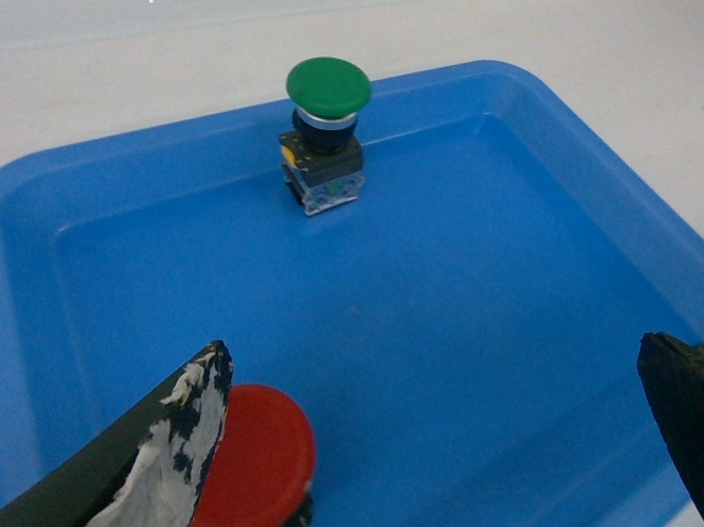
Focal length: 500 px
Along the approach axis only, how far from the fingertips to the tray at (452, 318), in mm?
124 mm along the approach axis.
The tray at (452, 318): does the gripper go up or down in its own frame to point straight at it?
Move the gripper down.
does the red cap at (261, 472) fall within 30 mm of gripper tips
no
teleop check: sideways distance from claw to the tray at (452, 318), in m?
For the tray at (452, 318): 0.021 m right.
